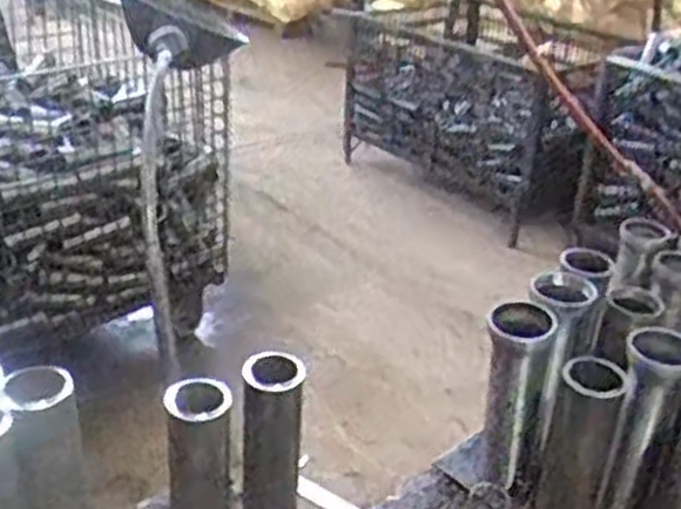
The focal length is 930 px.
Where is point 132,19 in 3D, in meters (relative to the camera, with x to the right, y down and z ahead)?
(-0.217, -0.245, 0.960)

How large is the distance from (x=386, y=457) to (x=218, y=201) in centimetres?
77.6

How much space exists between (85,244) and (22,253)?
148mm

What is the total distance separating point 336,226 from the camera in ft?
9.713

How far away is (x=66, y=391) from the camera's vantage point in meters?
0.554

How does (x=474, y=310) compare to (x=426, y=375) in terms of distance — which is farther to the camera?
(x=474, y=310)

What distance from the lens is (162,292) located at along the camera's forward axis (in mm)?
2322

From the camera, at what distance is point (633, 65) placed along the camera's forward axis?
258.2 centimetres

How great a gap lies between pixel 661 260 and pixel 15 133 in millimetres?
1480

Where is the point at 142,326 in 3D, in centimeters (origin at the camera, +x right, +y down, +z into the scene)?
(-50.0, 18.3, 233.0)

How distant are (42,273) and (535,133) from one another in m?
1.580

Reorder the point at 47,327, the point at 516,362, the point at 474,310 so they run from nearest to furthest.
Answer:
the point at 516,362, the point at 47,327, the point at 474,310

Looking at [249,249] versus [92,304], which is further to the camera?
[249,249]

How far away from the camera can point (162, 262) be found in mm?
2305

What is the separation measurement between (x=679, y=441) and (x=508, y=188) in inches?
86.42

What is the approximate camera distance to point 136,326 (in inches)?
91.06

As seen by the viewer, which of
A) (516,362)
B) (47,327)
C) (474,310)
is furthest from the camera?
(474,310)

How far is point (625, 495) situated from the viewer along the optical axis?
80.7 cm

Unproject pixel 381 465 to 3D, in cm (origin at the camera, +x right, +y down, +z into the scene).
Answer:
(8.9, 46.7, 205.9)

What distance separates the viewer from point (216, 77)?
220.3 cm

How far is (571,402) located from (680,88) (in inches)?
78.24

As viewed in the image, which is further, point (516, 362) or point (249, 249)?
point (249, 249)

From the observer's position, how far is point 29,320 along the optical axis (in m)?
2.100
